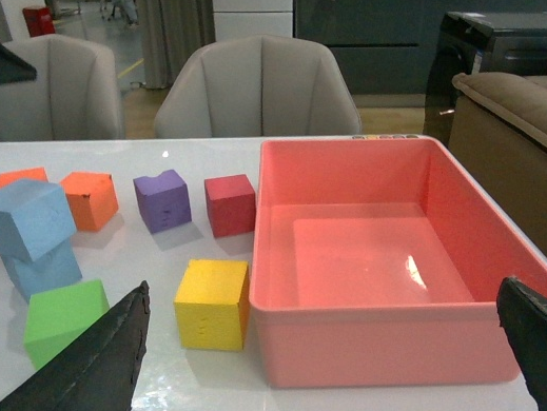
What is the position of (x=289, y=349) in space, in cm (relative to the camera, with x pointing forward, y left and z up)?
(33.8, -1.3, -11.5)

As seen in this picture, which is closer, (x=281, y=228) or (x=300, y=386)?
(x=300, y=386)

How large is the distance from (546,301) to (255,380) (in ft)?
1.098

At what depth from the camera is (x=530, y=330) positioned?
88 mm

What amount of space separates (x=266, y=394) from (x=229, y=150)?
54.9 cm

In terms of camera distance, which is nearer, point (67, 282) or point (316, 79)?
point (67, 282)

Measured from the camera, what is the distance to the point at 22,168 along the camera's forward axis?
77.8 centimetres

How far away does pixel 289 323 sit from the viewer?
31.9 cm

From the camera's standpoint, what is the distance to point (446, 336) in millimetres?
332

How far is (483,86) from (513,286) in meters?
1.722

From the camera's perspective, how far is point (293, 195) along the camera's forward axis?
622mm

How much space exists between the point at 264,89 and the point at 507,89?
0.980 metres

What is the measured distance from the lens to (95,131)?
3.208ft

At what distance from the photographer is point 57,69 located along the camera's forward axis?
1.010 meters

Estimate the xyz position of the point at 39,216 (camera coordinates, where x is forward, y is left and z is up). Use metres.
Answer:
(0.418, 0.235, -0.011)

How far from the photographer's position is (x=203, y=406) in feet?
1.190

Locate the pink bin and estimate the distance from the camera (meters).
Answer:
(398, 246), 0.546 meters
